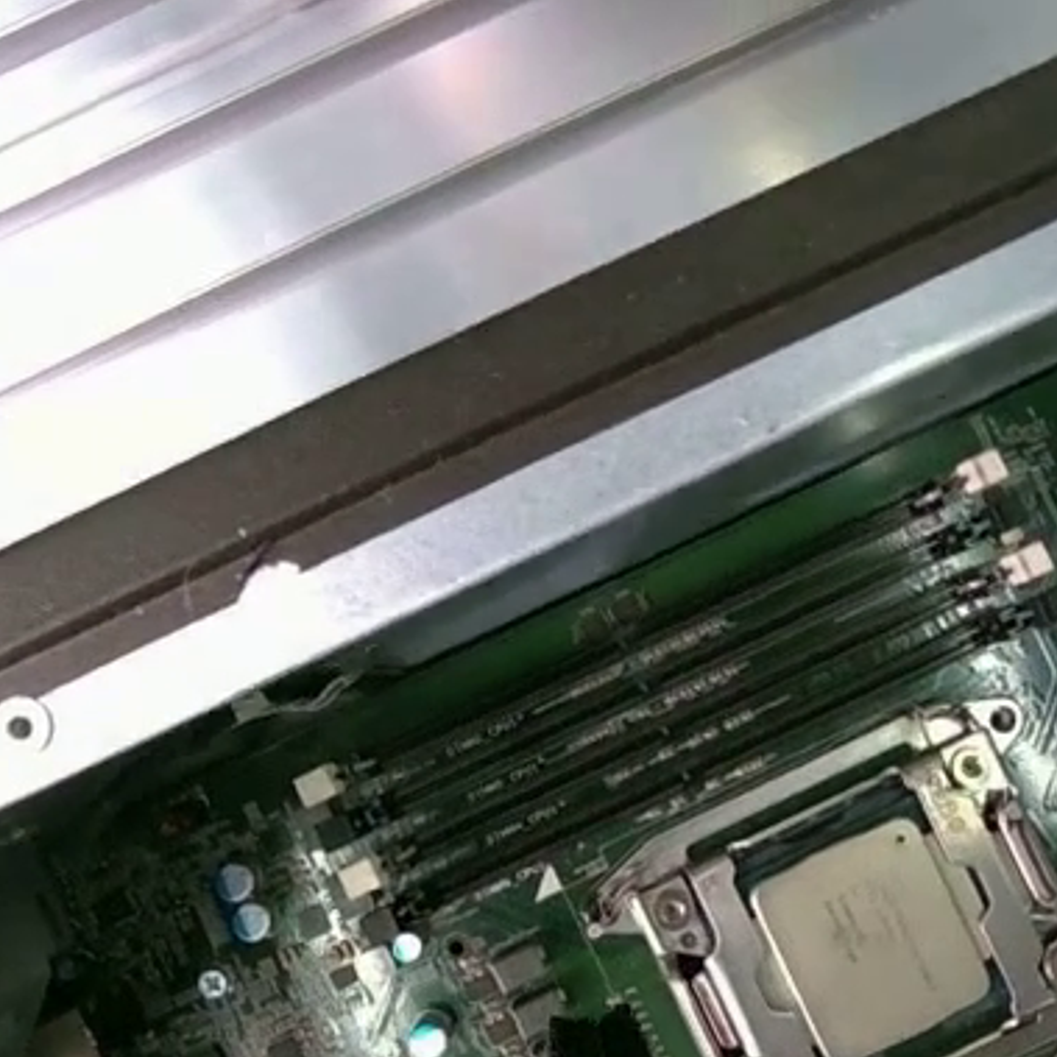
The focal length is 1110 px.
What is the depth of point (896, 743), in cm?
23.4
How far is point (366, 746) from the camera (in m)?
0.234
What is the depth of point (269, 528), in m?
0.086
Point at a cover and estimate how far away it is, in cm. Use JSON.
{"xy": [726, 946], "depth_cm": 22.7}
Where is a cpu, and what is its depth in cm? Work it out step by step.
Location: (879, 932)
Edges: (826, 846), (920, 1033)
Size in pixels = √((920 - 826)² + (1033 - 846)²) = 209 px
Actual size ≈ 4.3 cm
Depth = focal length × actual size / size in pixels = 1110 × 4.3 / 209 = 22.8 cm
